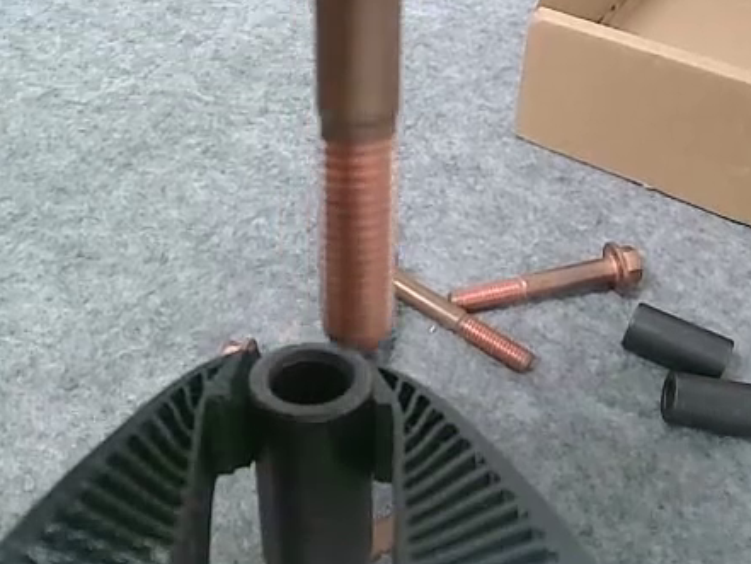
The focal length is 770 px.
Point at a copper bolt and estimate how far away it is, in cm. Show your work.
Location: (619, 271)
Edges: (477, 284), (641, 264)
Size in the image = √((641 − 477)² + (284 − 264)²) = 165 px
Physical size ≈ 6.3 cm
Depth = focal length × physical size ÷ size in the image = 770 × 6.3 ÷ 165 = 29.4 cm
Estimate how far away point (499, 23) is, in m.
0.433
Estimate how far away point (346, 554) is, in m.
0.133
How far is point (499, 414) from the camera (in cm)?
27.4
